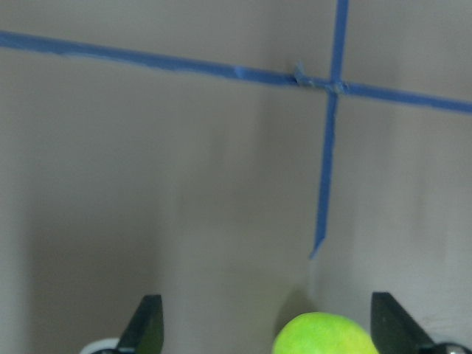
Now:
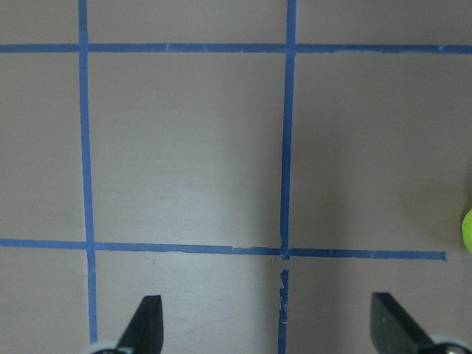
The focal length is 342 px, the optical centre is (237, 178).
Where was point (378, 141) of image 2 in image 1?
[146, 208]
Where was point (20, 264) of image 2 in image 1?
out of view
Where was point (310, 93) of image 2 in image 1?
[30, 124]
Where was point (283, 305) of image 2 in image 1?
out of view
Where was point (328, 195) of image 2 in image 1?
[62, 295]
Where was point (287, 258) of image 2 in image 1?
out of view
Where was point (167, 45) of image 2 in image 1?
out of view
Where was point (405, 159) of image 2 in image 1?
[188, 237]
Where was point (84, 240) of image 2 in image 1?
out of view
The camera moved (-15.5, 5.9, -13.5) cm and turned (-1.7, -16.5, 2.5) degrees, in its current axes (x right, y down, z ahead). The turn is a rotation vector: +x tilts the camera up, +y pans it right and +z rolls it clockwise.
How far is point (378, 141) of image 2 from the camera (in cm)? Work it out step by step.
In image 1: (146, 208)
Lens distortion: small
With the camera's turn undone = (146, 208) rotated by (1.7, 16.5, -2.5) degrees = (248, 199)
Parallax in x = 248 − 378 = -130 px
Pixels from centre = 248 − 237 = 11 px
Depth = (focal length × move right − pixels from centre × move ahead) / parallax = (342 × (-15.5) − 11 × (-13.5)) / (-130) = (-5301 − (-148.5)) / (-130) = -5152.5 / (-130) = 39.6 cm
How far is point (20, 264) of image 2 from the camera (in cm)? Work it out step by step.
In image 1: out of view, so can't triangulate
Estimated depth ≈ 43.5 cm
